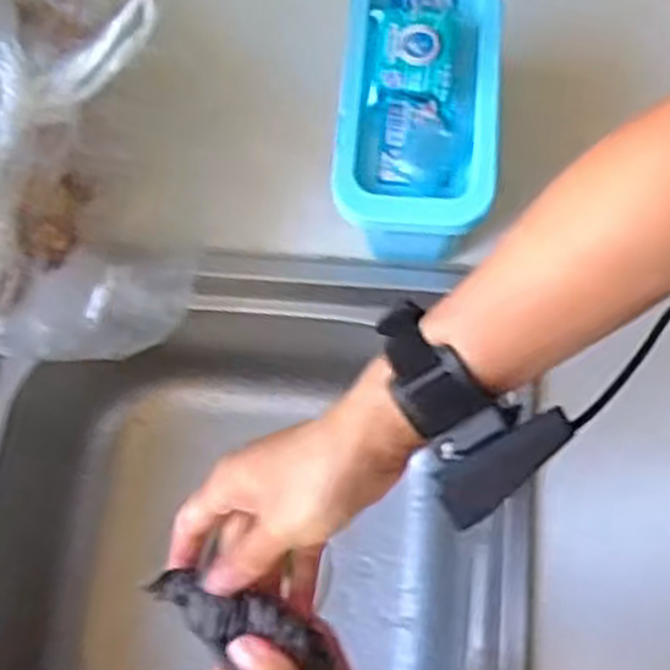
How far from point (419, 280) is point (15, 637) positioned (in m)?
0.373

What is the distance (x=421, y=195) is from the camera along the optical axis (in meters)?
0.486

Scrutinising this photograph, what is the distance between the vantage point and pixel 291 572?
0.500 m

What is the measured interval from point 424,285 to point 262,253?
10.8 cm

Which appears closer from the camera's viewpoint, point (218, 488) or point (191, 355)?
point (218, 488)

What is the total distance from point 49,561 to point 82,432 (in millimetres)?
95

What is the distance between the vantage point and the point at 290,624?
1.538 ft

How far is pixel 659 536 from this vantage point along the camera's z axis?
547 millimetres

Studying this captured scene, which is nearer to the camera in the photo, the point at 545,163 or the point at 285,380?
the point at 545,163

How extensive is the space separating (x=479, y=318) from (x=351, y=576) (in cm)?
37.8

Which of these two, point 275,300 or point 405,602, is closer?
point 275,300

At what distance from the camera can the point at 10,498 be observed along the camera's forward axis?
69.1 cm

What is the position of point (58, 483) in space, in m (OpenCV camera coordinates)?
(-0.206, 0.110, 0.710)

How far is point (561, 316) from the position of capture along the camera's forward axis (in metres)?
0.384

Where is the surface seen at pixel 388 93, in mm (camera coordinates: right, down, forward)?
(29, -129, 488)

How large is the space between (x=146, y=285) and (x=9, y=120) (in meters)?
0.148

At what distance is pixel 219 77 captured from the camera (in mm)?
635

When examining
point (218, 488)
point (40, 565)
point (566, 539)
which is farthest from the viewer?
point (40, 565)

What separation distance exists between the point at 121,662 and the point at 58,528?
106mm

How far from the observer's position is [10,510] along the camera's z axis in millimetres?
689

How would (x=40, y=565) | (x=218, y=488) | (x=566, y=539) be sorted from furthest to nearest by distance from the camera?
(x=40, y=565)
(x=566, y=539)
(x=218, y=488)

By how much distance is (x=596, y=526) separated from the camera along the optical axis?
1.829 feet

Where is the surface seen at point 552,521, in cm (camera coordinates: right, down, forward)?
(13.0, 11.1, 56.4)
